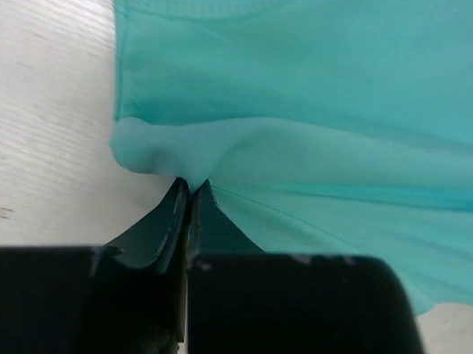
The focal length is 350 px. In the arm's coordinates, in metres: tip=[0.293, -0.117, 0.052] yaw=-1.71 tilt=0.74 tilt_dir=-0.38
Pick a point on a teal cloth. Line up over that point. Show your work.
Teal cloth: at (307, 68)
Going straight down, the gripper lands at: (188, 173)
Offset right in the image: about 0.062 m
Offset up in the image: about 0.050 m
Image right, in the arm's axes = (cos(yaw), sin(yaw)) = (cos(-1.71), sin(-1.71)) = (-0.139, -0.990)
Image up, in the arm's axes = (-sin(yaw), cos(yaw)) = (0.990, -0.139)
Move = offset right * image right + offset up * image up = 0.062 * (-0.139, -0.990) + 0.050 * (0.990, -0.139) = (0.041, -0.068) m
Target = tip + move = (0.293, -0.117) + (0.041, -0.068) = (0.334, -0.185) m
Distance to move = sqrt(0.041^2 + (-0.068)^2) = 0.079 m
Lined up before the move (within 0.02 m)? 0.079 >= 0.02, so no
